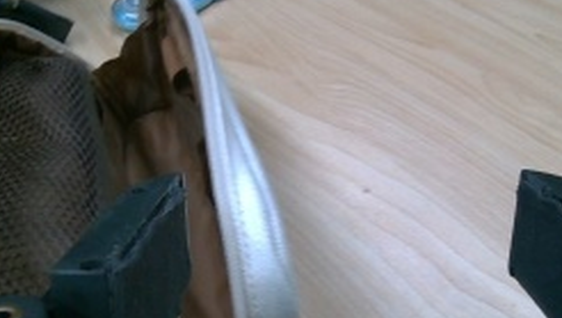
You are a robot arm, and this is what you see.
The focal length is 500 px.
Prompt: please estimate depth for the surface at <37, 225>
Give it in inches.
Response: Approximately 7.4 in.

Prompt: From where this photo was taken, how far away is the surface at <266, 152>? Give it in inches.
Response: Around 11.6 in.

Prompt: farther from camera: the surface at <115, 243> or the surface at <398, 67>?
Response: The surface at <398, 67>.

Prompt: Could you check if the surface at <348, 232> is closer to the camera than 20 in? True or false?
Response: true

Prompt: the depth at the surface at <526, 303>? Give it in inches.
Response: It's 8.3 in away.

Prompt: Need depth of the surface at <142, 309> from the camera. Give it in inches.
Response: The depth is 3.0 in.

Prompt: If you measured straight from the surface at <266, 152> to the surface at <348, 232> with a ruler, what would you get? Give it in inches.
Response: They're about 2.9 in apart.

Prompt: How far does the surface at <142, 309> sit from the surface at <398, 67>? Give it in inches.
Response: Straight line: 11.4 in.

